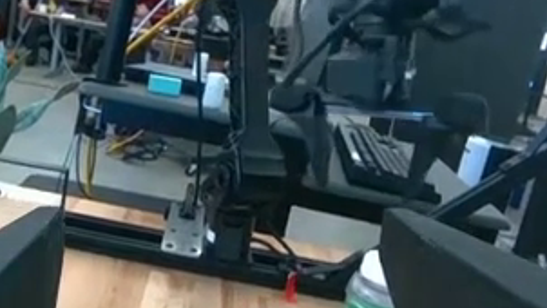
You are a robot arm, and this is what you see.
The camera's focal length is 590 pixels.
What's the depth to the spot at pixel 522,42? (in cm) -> 362.0cm
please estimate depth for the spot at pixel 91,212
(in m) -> 0.799m
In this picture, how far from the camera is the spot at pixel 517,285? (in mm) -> 80mm
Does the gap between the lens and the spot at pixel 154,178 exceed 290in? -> no
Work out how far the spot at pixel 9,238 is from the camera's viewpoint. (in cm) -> 8.5cm
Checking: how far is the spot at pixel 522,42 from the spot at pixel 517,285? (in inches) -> 151.7in
